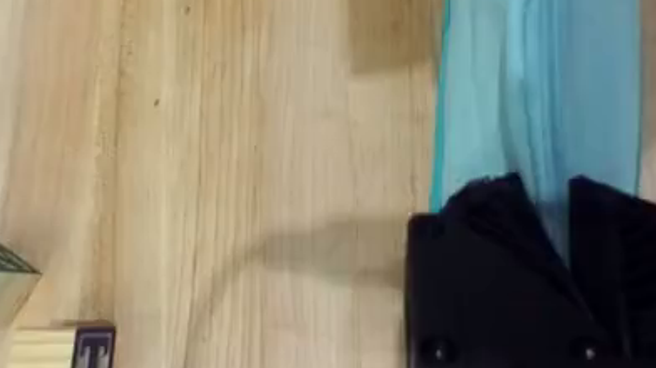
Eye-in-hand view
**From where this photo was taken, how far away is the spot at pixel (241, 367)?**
Approximately 11.2 inches.

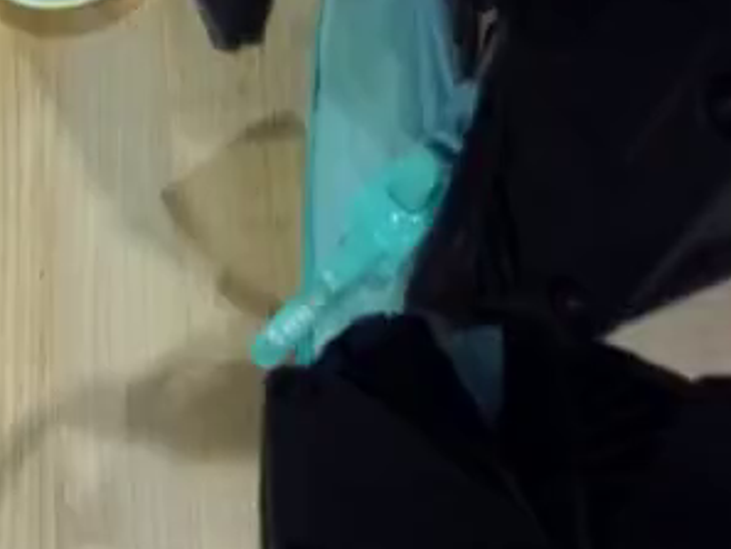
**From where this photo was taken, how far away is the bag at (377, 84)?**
Approximately 8.2 inches.

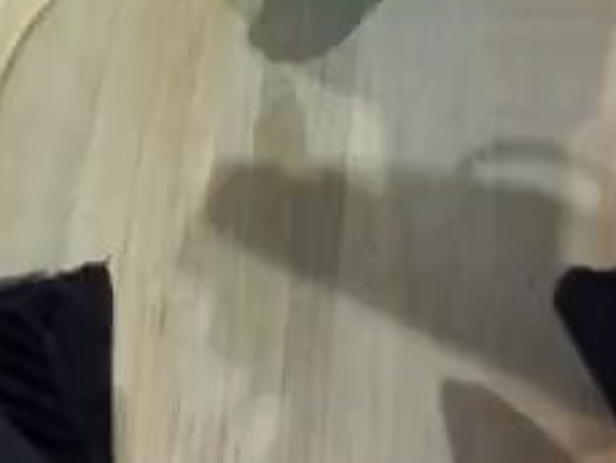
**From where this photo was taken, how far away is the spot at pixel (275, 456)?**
Approximately 11.9 inches.

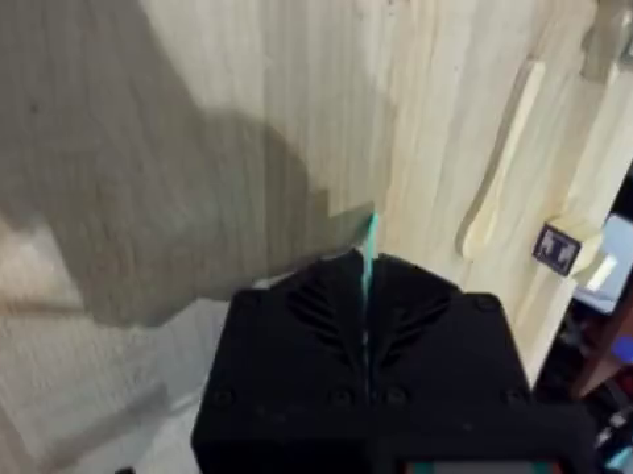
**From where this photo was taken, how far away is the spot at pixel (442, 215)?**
Approximately 9.4 inches.

